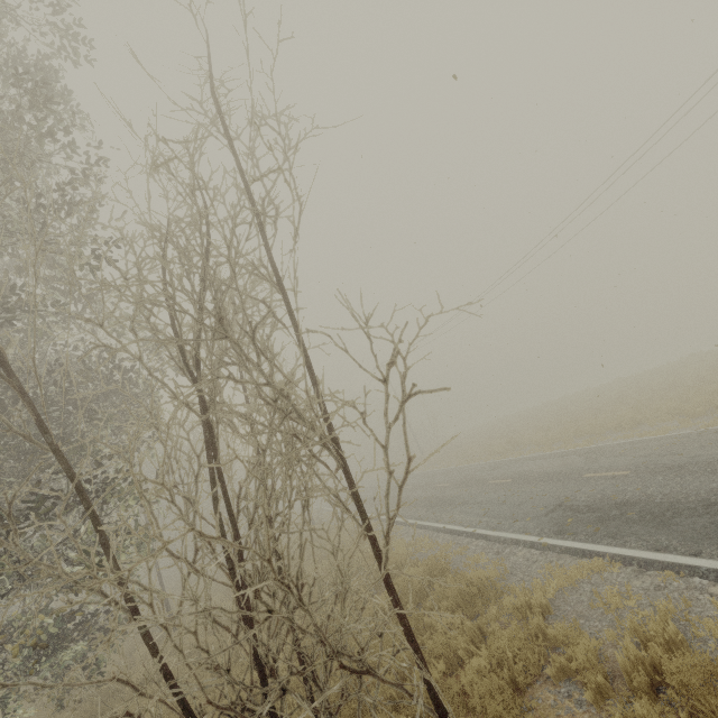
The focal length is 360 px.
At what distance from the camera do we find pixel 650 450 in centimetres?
1109

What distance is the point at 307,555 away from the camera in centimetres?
1636

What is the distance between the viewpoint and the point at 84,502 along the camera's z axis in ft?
14.2

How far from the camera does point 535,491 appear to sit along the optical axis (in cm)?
1177

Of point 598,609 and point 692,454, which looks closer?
point 598,609

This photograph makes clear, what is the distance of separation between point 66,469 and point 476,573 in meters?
7.30

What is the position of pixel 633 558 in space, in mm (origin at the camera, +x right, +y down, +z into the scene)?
(4895, 3553, 6406)

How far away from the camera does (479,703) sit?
4.70m

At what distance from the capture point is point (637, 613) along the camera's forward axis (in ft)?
17.1

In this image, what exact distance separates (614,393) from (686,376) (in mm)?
5080

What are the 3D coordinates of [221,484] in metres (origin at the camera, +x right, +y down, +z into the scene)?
(-1.72, 1.57, 4.50)

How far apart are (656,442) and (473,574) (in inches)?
340

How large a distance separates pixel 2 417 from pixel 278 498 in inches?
137

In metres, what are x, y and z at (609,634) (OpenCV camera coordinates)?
(3.50, 3.85, 5.02)

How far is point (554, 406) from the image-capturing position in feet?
106

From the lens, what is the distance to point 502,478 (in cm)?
1536

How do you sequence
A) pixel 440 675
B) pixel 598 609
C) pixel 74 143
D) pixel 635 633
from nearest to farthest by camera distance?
pixel 635 633, pixel 440 675, pixel 598 609, pixel 74 143

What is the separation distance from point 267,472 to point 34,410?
3.33 m

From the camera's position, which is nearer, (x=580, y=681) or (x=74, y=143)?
(x=580, y=681)

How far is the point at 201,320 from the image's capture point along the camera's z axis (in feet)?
14.8

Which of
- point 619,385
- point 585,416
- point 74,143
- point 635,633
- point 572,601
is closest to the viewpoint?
point 635,633

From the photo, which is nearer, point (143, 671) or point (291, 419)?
point (291, 419)
